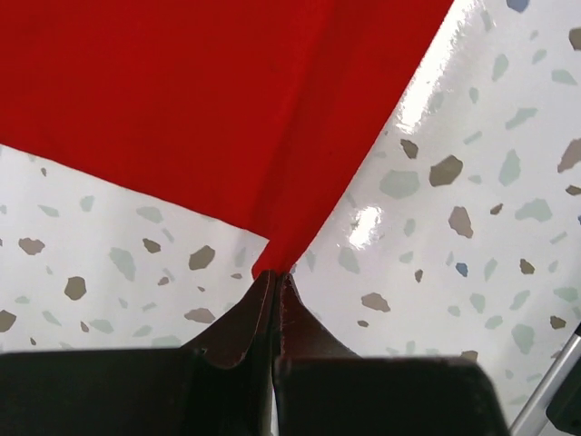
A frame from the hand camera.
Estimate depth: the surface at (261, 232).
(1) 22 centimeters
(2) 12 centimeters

1

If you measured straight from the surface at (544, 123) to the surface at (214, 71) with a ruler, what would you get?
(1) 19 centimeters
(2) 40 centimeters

1

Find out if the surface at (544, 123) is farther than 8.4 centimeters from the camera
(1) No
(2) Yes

2

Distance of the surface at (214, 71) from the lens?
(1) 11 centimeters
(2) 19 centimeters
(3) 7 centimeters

2

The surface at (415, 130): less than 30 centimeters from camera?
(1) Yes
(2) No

1

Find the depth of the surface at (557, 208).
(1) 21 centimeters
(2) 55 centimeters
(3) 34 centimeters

1

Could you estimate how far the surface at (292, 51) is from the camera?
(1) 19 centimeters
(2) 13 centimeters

1

